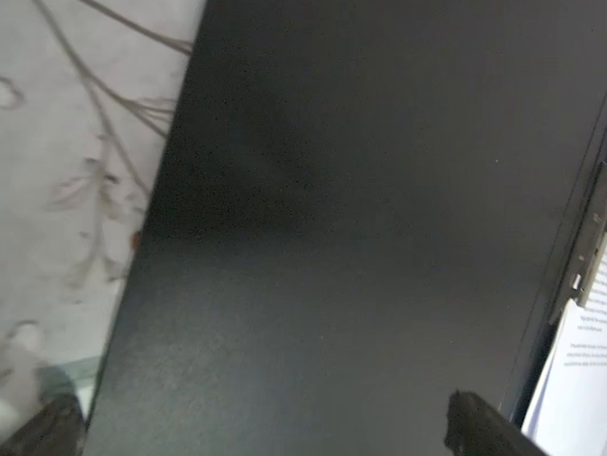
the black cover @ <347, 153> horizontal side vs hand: right
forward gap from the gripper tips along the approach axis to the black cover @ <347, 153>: 5.3 cm
